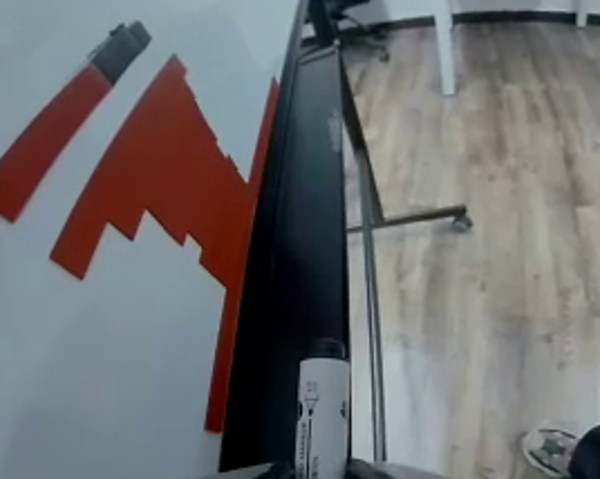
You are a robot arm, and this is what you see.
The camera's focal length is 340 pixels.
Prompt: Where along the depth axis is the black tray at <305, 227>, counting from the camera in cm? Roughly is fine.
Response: 17

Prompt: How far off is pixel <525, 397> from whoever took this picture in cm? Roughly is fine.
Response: 71

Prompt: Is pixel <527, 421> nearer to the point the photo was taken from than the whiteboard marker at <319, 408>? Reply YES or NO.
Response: NO

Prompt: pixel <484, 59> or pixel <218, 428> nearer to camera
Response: pixel <218, 428>

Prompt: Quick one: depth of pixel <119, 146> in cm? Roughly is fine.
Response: 10

